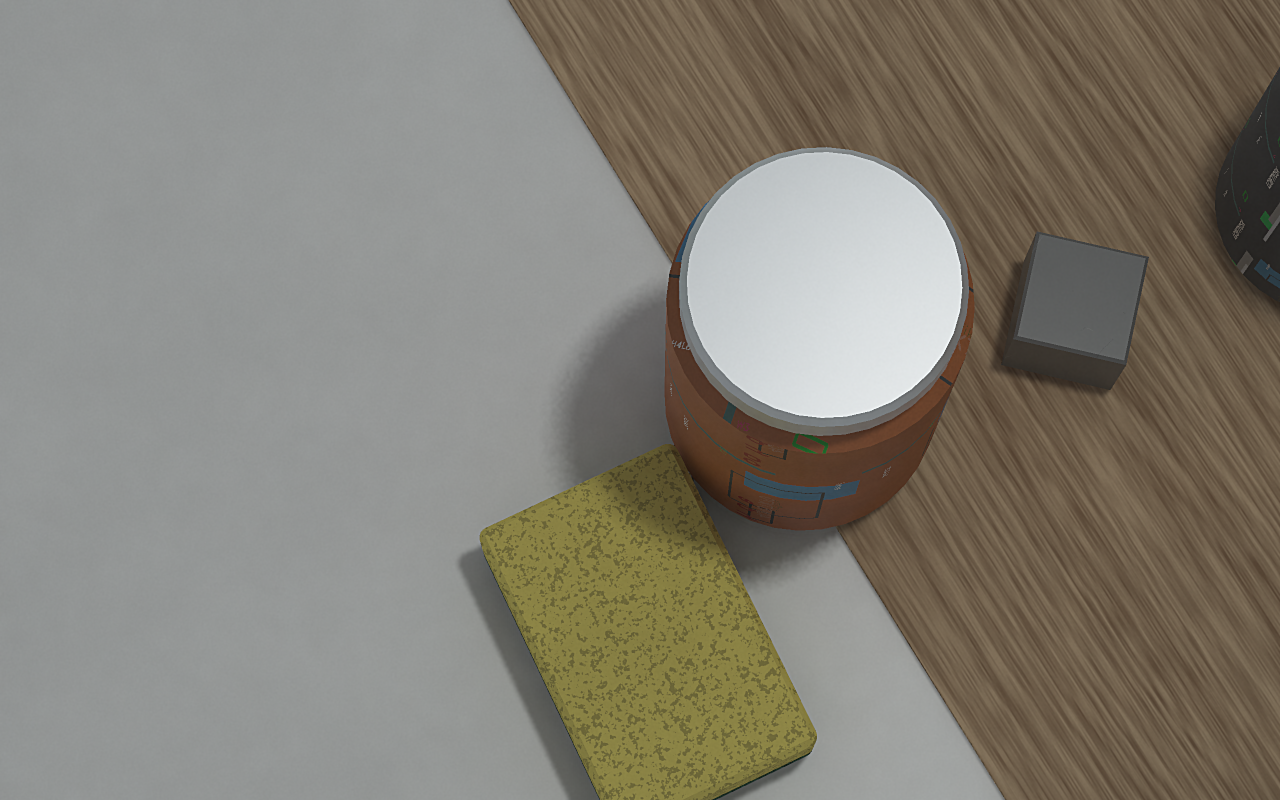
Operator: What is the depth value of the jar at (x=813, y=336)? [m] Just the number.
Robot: 0.814
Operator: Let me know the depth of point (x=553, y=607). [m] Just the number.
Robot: 0.911
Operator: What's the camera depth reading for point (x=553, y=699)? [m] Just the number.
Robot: 0.918
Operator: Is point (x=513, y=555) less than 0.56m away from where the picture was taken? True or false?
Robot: false
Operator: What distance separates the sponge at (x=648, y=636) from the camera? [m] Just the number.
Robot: 0.909
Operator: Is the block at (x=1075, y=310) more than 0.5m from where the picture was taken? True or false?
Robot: true
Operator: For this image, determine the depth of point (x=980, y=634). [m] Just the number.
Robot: 0.935
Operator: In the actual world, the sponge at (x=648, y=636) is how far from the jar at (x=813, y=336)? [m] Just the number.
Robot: 0.136
